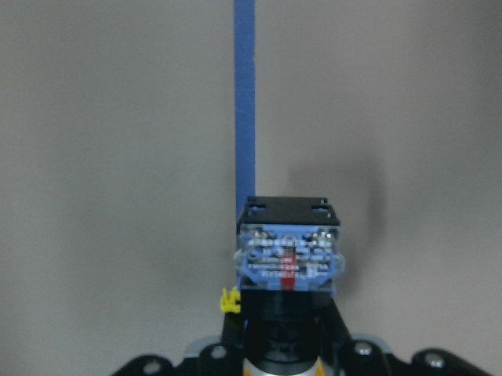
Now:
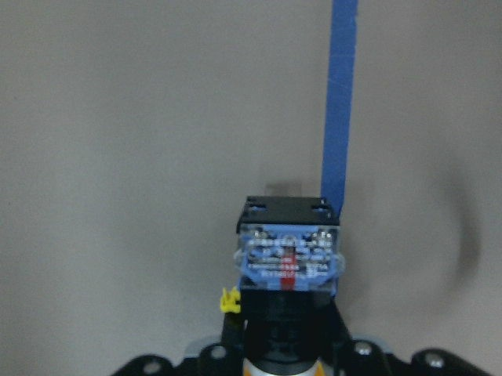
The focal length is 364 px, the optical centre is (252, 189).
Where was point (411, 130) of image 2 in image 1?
[304, 149]
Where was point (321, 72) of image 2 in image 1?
[229, 103]
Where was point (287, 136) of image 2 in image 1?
[205, 157]
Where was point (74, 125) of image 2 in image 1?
[25, 152]
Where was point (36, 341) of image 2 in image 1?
out of view
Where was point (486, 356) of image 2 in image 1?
[379, 335]
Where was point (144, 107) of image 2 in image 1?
[85, 135]
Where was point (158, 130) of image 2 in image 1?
[98, 154]
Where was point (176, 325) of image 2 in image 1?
[120, 322]
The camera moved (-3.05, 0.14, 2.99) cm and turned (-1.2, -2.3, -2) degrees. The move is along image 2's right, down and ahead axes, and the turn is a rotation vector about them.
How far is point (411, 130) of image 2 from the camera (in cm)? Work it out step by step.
Match in image 1: (304, 149)
Lens distortion: small
Corrected for the turn = (304, 149) rotated by (1.2, 2.3, 2) degrees = (321, 143)
Parallax in x = 321 − 411 = -90 px
Pixels from centre = 321 − 252 = 69 px
Depth = (focal length × move right − pixels from centre × move ahead) ÷ parallax = (364 × (-3.05) − 69 × 2.99) ÷ (-90) = (-1110.2 − 206.31) ÷ (-90) = -1316.51 ÷ (-90) = 14.6 cm
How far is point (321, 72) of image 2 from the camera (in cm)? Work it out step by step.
Match in image 1: (229, 103)
Lens distortion: small
Corrected for the turn = (229, 103) rotated by (1.2, 2.3, 2) degrees = (247, 95)
Parallax in x = 247 − 321 = -74 px
Pixels from centre = 247 − 252 = -5 px
Depth = (focal length × move right − pixels from centre × move ahead) ÷ parallax = (364 × (-3.05) − (-5) × 2.99) ÷ (-74) = (-1110.2 − (-14.95)) ÷ (-74) = -1095.25 ÷ (-74) = 14.8 cm
